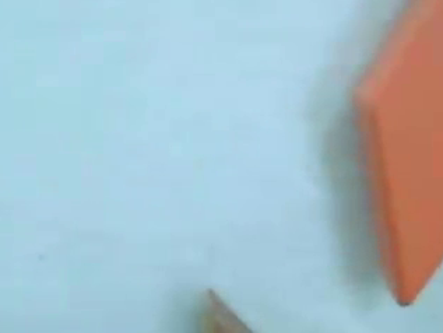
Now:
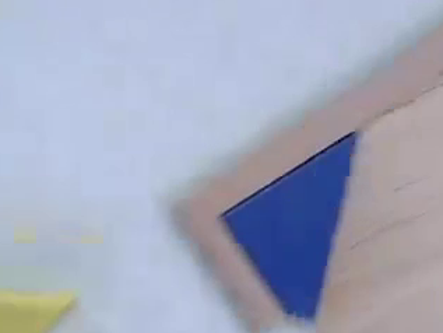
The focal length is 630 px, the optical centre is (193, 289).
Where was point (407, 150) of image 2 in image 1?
out of view
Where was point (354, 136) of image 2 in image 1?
out of view
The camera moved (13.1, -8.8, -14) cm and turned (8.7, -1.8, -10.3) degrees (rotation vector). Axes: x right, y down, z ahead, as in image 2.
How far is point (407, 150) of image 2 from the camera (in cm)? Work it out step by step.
In image 1: out of view, so can't triangulate
Depth ≈ 18.7 cm
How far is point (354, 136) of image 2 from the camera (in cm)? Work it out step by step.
In image 1: out of view, so can't triangulate
Depth ≈ 18.2 cm
